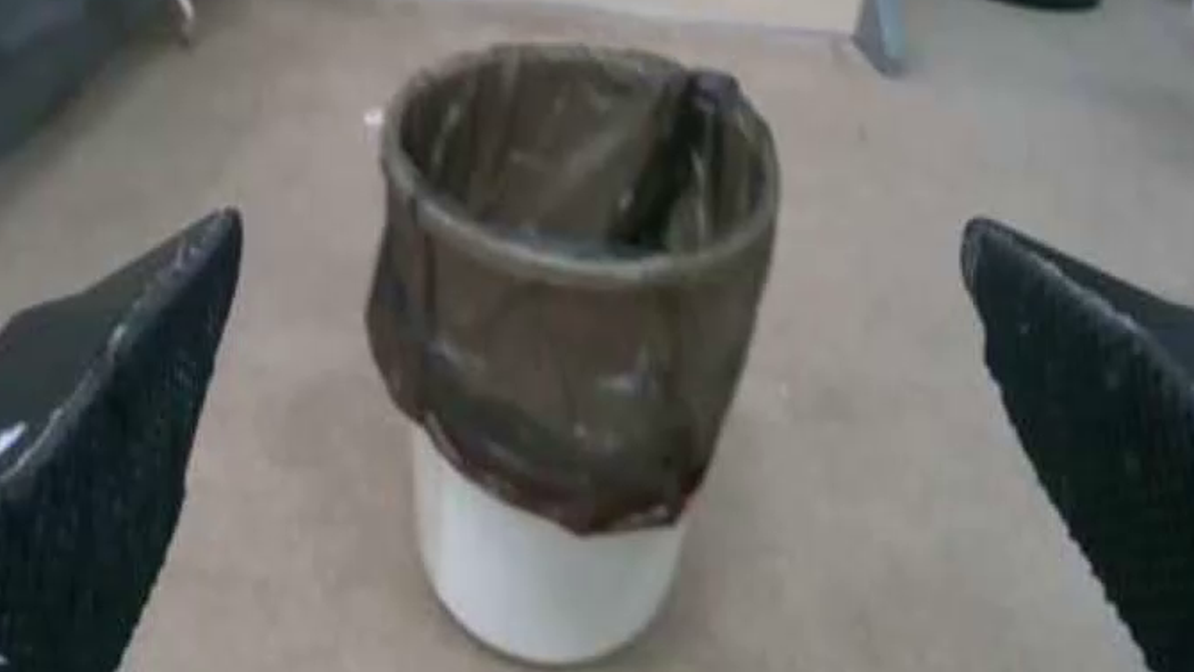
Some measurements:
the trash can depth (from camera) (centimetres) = 43.5
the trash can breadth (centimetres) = 22.7
